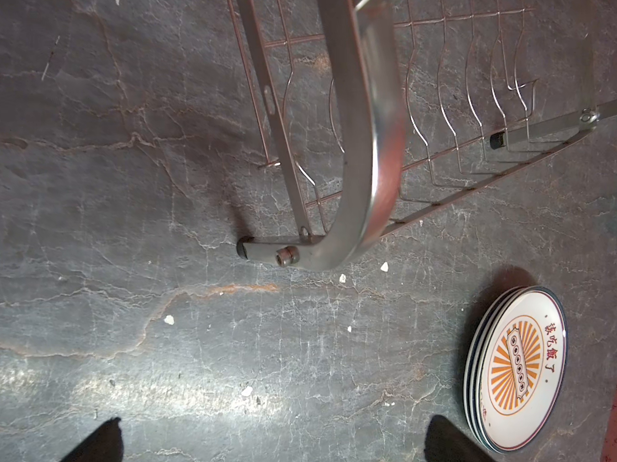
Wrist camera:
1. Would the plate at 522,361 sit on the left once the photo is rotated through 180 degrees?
yes
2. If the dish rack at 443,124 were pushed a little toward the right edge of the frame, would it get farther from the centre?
yes
